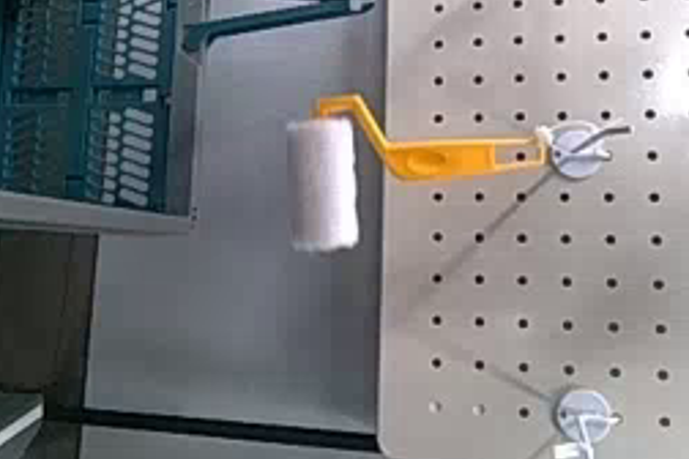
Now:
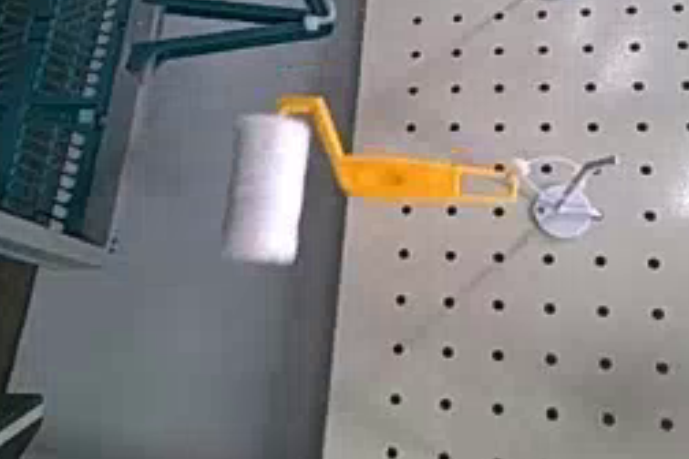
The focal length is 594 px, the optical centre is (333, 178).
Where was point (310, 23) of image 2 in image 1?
[354, 3]
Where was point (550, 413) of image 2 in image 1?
[566, 325]
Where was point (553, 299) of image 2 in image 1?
[569, 231]
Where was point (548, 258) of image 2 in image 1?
[564, 196]
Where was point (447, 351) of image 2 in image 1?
[478, 278]
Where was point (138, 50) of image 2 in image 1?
[190, 31]
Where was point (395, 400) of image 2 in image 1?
[436, 321]
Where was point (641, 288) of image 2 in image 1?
[642, 219]
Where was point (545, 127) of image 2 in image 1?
[561, 76]
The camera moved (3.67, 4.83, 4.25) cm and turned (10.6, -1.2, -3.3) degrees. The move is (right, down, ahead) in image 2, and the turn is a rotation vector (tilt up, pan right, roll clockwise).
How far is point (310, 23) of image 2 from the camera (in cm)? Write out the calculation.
Same point in image 1: (354, 3)
Lens distortion: small
Corrected for the turn = (354, 3) rotated by (-10.6, 1.2, 3.3) degrees = (372, 119)
Disparity in y = 119 - 23 = 96 px
Pixels from centre = 119 - 178 = -59 px
Depth = (focal length × move down - pixels from centre × move ahead) / disparity = (594 × 4.83 - (-59) × 4.25) / 96 = (2869.02 - (-250.75)) / 96 = 3119.77 / 96 = 32.5 cm
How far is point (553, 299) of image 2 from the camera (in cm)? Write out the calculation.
Same point in image 1: (569, 231)
Lens distortion: small
Corrected for the turn = (569, 231) rotated by (-10.6, 1.2, 3.3) degrees = (586, 361)
Disparity in y = 361 - 299 = 62 px
Pixels from centre = 361 - 178 = 183 px
Depth = (focal length × move down - pixels from centre × move ahead) / disparity = (594 × 4.83 - 183 × 4.25) / 62 = (2869.02 - 777.75) / 62 = 2091.27 / 62 = 33.7 cm
